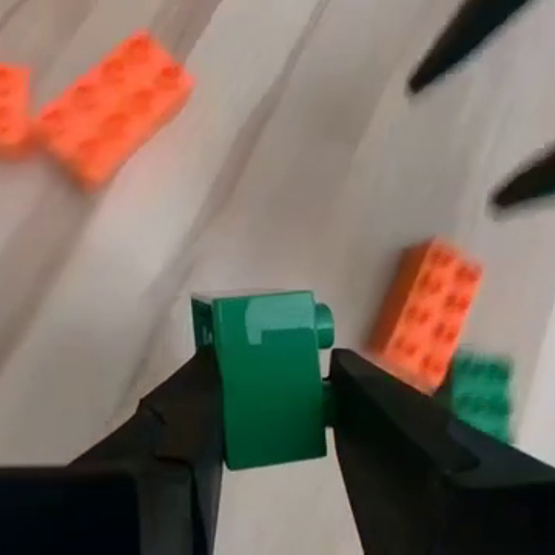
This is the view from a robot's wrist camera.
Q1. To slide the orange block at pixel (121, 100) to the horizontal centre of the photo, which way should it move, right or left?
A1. right

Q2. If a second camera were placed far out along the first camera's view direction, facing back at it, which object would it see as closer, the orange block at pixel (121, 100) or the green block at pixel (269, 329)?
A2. the orange block

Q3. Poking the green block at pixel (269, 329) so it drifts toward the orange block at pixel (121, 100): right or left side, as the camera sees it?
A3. right

